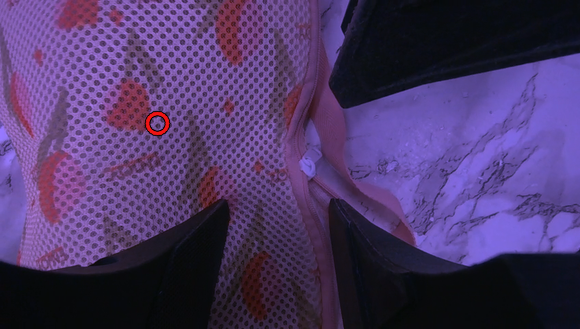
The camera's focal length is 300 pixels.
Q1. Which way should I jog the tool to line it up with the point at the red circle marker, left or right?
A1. Left

